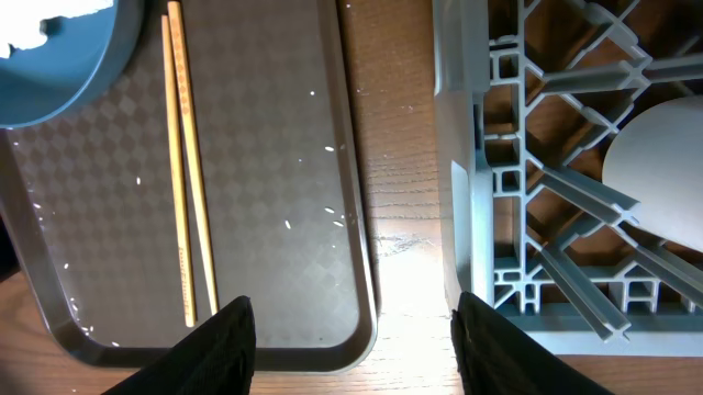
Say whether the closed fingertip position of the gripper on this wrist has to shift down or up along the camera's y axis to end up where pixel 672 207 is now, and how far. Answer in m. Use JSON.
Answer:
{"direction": "up", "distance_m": 0.030}

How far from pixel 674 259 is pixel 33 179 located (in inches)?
18.05

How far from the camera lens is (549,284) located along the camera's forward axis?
236mm

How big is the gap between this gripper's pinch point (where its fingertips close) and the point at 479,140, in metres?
0.09

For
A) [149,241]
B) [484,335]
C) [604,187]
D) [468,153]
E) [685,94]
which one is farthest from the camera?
[149,241]

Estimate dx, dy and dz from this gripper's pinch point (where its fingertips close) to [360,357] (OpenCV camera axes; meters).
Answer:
(0.010, 0.087, 0.174)

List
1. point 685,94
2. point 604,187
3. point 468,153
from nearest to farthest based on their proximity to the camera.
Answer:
point 468,153
point 604,187
point 685,94

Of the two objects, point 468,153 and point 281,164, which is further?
point 281,164

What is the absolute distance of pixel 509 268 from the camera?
0.23 m

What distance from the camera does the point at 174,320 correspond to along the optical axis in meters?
0.31

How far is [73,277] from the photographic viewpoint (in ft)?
1.03

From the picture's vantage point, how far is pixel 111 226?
0.29 metres

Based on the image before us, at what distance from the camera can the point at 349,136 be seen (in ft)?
0.78

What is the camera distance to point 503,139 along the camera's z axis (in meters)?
0.21

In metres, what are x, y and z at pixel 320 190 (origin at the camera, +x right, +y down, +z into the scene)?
(-0.020, -0.004, 0.253)

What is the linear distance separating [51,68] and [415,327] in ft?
1.10

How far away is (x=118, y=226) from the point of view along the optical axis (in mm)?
291

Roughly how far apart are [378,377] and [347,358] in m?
0.04

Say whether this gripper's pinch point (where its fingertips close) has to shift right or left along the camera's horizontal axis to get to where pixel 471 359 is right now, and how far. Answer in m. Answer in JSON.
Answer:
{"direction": "right", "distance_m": 0.030}

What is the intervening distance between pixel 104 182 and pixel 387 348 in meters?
0.26

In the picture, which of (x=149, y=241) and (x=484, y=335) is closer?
(x=484, y=335)

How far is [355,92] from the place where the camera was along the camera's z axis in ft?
0.77

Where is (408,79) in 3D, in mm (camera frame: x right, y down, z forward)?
(38, -74, 227)

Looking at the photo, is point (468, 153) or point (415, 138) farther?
point (415, 138)

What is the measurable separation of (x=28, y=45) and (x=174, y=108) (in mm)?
114

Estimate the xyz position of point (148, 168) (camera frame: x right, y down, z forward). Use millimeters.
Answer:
(-153, -21, 272)

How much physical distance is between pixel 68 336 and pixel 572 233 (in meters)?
0.42
